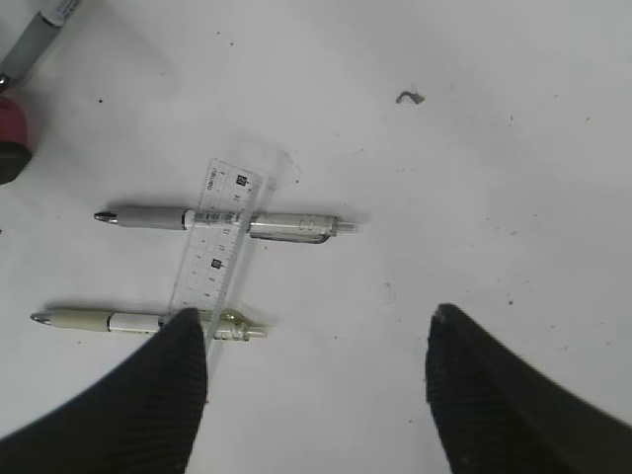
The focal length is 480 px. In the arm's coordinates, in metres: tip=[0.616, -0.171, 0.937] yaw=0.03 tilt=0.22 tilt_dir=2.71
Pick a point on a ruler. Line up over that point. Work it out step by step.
Ruler: pixel (231, 188)
Going straight down, the gripper lands at: (360, 178)
Offset right in the picture ≈ -0.071 m
Offset up in the picture ≈ -0.009 m
Picture right, in the arm's axes = (cos(yaw), sin(yaw)) = (cos(0.03), sin(0.03)) = (1.000, 0.030)
Picture up, in the arm's axes = (-sin(yaw), cos(yaw)) = (-0.030, 1.000)
Move = offset right × picture right + offset up × picture up = -0.071 × (1.000, 0.030) + (-0.009) × (-0.030, 1.000) = (-0.071, -0.011) m
Target = tip + move = (0.616, -0.171) + (-0.071, -0.011) = (0.545, -0.182) m
Distance to move = √((-0.071)² + (-0.011)²) = 0.072 m
Lined up already (within 0.02 m)? 0.072 ≥ 0.02, so no
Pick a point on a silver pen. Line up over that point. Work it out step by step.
Silver pen: pixel (286, 227)
Going straight down, the gripper lands at: (360, 178)
Offset right in the picture ≈ -0.038 m
Offset up in the picture ≈ -0.027 m
Picture right, in the arm's axes = (cos(yaw), sin(yaw)) = (cos(0.03), sin(0.03)) = (1.000, 0.030)
Picture up, in the arm's axes = (-sin(yaw), cos(yaw)) = (-0.030, 1.000)
Move = offset right × picture right + offset up × picture up = -0.038 × (1.000, 0.030) + (-0.027) × (-0.030, 1.000) = (-0.037, -0.028) m
Target = tip + move = (0.616, -0.171) + (-0.037, -0.028) = (0.579, -0.199) m
Distance to move = √((-0.037)² + (-0.028)²) = 0.046 m
Lined up already (within 0.02 m)? 0.046 ≥ 0.02, so no
